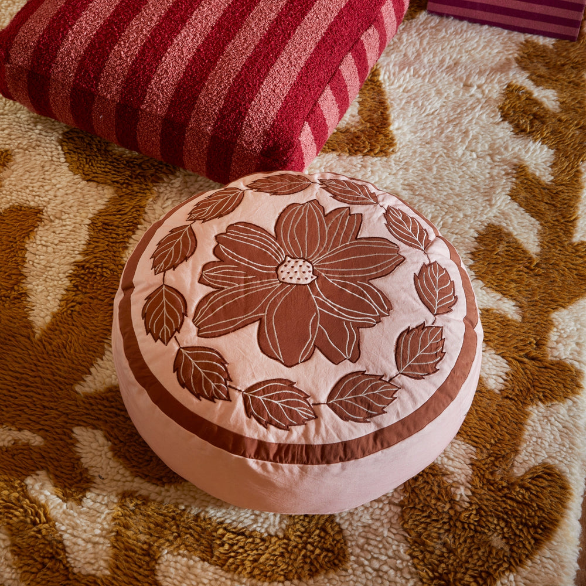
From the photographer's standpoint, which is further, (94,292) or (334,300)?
(94,292)

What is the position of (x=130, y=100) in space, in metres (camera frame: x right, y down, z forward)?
(-0.32, -0.37, 1.13)

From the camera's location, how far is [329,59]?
1.14m

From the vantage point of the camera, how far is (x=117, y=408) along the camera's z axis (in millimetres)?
1105

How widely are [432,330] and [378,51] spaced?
30.1 inches

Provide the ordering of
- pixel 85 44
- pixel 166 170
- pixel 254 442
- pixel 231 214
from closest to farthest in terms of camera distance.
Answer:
pixel 254 442
pixel 231 214
pixel 85 44
pixel 166 170

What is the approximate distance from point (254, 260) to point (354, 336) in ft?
0.63

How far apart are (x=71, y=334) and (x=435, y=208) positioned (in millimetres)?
857

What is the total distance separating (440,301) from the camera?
2.89 feet

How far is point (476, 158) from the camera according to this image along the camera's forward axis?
146 centimetres

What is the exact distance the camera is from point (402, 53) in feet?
5.28

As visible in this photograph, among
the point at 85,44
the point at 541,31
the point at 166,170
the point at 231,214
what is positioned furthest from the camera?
the point at 541,31

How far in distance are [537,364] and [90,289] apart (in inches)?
37.1

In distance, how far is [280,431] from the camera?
780mm

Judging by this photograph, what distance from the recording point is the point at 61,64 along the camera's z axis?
1.15 m

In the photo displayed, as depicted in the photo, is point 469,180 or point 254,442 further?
point 469,180

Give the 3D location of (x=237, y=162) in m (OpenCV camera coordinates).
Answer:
(-0.11, -0.25, 1.12)

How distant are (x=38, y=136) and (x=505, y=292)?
1165mm

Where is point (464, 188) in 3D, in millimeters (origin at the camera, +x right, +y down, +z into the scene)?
(414, -253, 1406)

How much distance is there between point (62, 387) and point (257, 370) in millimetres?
519

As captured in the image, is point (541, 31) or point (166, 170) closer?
point (166, 170)

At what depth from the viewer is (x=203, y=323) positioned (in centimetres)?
83

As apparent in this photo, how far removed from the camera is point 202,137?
43.7 inches
